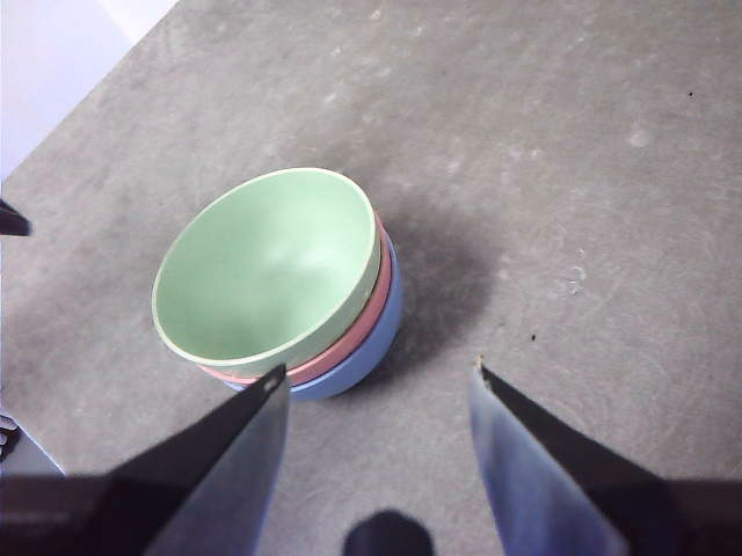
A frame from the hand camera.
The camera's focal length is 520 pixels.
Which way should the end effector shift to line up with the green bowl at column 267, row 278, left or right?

Left

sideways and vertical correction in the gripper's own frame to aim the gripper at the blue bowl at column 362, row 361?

1.1 cm to the left, then 9.6 cm down

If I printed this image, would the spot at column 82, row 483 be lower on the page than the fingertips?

Yes

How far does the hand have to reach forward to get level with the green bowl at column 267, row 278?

26.5 cm

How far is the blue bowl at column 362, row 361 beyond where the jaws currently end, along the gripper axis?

17.0 cm

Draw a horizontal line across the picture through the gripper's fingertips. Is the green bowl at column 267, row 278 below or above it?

Above

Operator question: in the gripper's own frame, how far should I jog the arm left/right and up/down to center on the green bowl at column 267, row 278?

8.8 cm to the left, then 7.7 cm down

